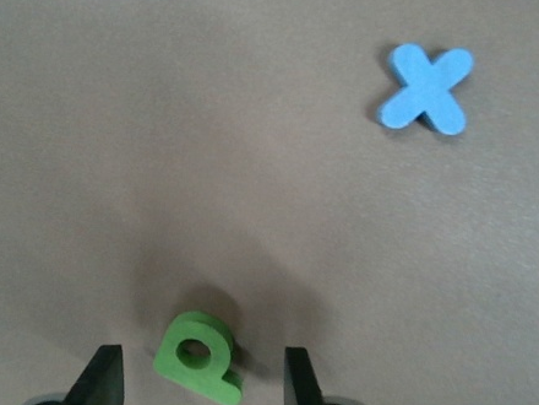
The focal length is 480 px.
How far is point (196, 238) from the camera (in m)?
0.156
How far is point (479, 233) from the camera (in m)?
0.147
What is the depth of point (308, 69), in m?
0.143
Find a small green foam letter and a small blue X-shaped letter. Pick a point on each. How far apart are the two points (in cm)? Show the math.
Small green foam letter: pixel (205, 373), depth ≈ 15.6 cm
Small blue X-shaped letter: pixel (428, 80), depth ≈ 13.4 cm
Gap in the image plane ≈ 11.1 cm
Depth gap = 15.6 - 13.4 = 2.2 cm
Distance = √(gap in the image plane² + depth gap²) = √(11.1² + 2.2²) = 11.3 cm
